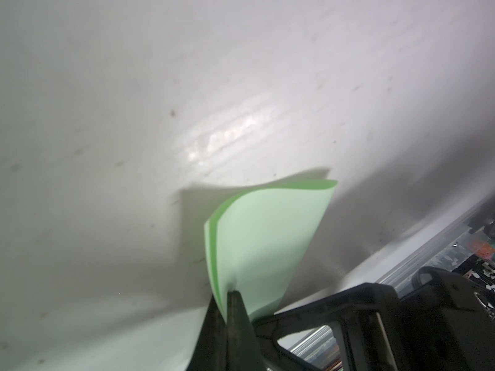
Query: You're looking through the wrist camera. How would you move to aim straight at the square paper at (270, 237)?
Result: right 1.8 centimetres, up 2.8 centimetres
Query: How far should the end effector advance along its axis to be level with the square paper at (270, 237)?
Result: approximately 0.8 centimetres
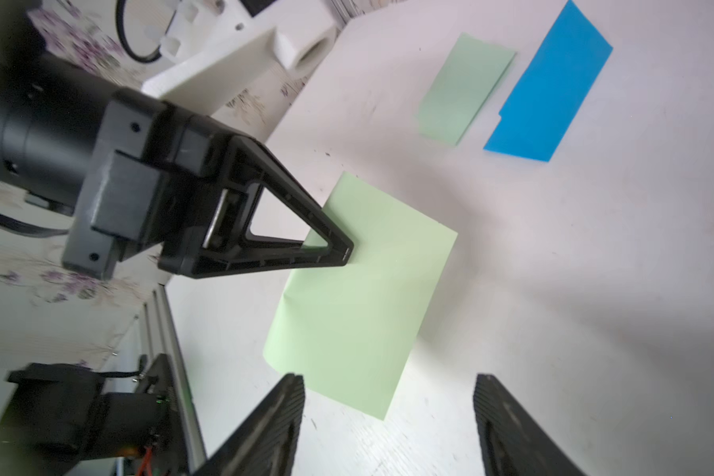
Query: You're looking through the wrist camera. How would you move to aim straight at the folded blue paper at (547, 82)?
Result: right 13.5 centimetres, up 9.6 centimetres
Query: How far should the end effector advance along its axis to be level with the folded blue paper at (547, 82)?
Result: approximately 19.0 centimetres
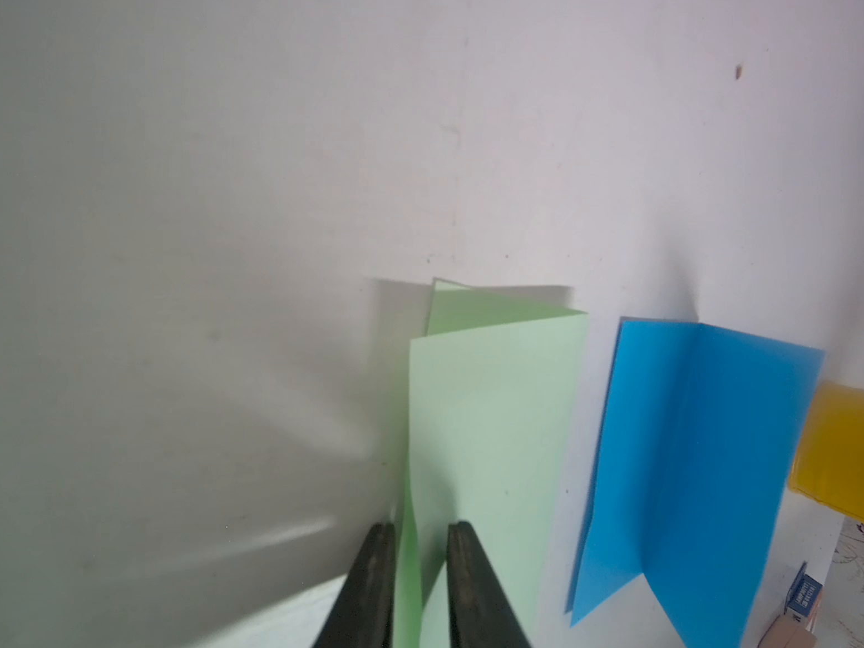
Query: You're looking through the wrist camera. How would you move to aim straight at the folded green paper at (498, 414)?
Result: right 2.1 centimetres, up 2.0 centimetres
Query: How far should the end effector advance along its axis to be level with the folded green paper at (498, 414)?
Result: approximately 2.1 centimetres
